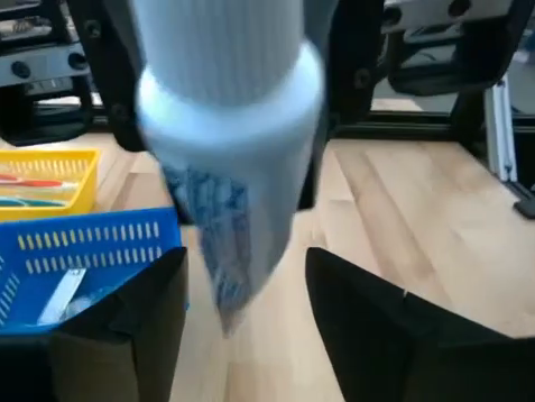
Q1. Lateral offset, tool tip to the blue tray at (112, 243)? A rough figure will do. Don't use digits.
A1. ten centimetres to the left

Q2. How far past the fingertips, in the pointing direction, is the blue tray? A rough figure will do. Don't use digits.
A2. nineteen centimetres

